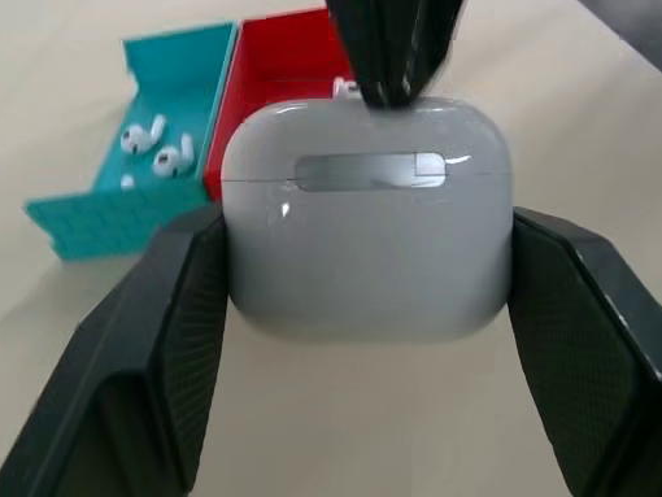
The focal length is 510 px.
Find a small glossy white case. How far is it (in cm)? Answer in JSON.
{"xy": [370, 217], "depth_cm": 8.5}
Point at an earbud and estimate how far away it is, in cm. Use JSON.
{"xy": [170, 162], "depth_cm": 28.6}
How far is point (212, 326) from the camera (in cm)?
8.1
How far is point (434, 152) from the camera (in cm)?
8.5
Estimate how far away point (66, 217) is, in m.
0.231
